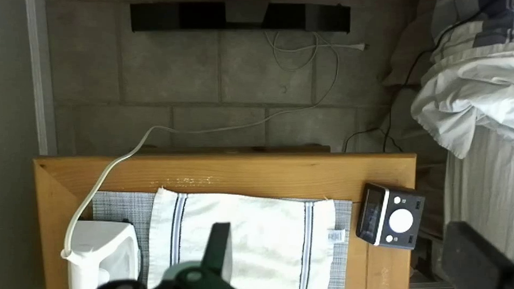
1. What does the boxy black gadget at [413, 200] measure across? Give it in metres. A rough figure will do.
0.10
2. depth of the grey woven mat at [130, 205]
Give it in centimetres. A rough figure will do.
67
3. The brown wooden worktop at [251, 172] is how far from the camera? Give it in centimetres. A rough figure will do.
67
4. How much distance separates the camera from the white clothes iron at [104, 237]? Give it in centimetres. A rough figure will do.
60
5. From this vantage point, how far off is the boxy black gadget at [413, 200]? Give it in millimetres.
643
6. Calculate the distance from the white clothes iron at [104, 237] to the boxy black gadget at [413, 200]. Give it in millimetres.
489
